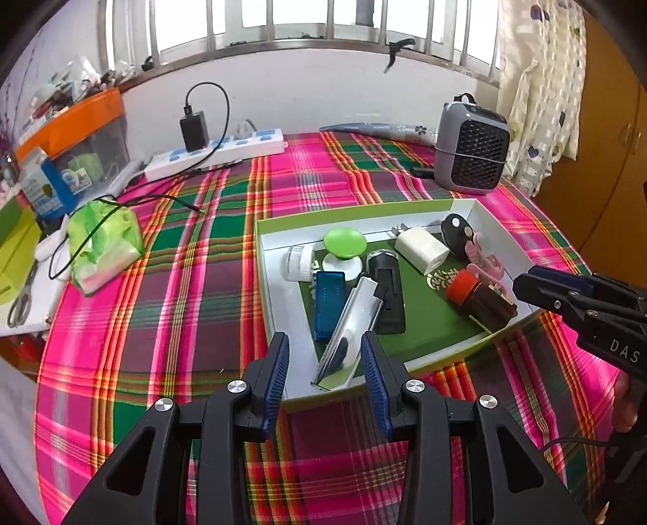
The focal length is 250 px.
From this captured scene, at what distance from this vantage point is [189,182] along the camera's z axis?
323 mm

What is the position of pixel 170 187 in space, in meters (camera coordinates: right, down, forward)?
(-0.235, -0.135, 0.314)

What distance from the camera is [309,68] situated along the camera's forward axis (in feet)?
1.43

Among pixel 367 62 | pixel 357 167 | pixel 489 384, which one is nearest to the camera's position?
pixel 489 384

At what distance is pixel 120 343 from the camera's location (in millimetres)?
155

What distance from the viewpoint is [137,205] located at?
28.8cm

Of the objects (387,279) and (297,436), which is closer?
(297,436)

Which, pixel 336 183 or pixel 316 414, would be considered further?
pixel 336 183

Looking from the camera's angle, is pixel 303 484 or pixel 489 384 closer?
pixel 303 484

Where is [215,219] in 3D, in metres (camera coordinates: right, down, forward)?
(-0.119, -0.062, 0.253)

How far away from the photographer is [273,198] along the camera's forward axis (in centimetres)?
28.0

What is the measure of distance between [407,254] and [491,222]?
4.51 inches

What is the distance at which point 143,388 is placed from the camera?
13.5cm

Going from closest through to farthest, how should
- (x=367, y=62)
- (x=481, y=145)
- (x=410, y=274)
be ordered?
(x=410, y=274)
(x=481, y=145)
(x=367, y=62)

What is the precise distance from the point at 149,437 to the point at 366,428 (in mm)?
121

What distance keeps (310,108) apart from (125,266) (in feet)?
1.76

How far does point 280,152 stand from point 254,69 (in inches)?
11.09

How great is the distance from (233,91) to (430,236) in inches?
21.45

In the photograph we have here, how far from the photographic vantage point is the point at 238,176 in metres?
0.32

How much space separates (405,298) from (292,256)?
0.09 metres

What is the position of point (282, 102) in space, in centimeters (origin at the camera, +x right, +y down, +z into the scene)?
(-9.6, -41.1, 48.7)

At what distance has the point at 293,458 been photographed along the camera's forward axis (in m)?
0.12

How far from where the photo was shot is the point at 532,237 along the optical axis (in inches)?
10.07
